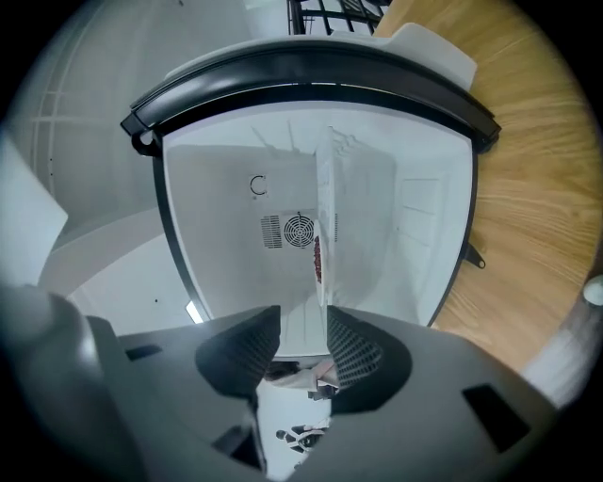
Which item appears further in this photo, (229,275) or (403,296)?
(403,296)

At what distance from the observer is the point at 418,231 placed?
0.824ft

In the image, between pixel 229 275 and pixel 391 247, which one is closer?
pixel 229 275

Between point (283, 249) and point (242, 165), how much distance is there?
0.754 ft

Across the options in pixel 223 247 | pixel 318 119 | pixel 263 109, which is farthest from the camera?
pixel 223 247

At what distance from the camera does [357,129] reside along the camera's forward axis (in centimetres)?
14.4

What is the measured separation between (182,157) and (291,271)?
34.9 centimetres

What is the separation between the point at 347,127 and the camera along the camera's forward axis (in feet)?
0.461

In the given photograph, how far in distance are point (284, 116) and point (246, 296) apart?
32.9 centimetres

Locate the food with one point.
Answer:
(318, 259)

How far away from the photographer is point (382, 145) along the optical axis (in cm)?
19.0

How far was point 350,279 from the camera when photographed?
40.3 cm

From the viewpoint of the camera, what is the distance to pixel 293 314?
318mm

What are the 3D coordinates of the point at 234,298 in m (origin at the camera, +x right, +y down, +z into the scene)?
(-0.132, 0.118, 0.251)

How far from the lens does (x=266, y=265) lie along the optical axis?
1.284 ft

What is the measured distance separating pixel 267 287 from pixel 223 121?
383mm

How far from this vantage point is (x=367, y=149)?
21.7 centimetres

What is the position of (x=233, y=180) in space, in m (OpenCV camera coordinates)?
(-0.142, -0.121, 0.264)
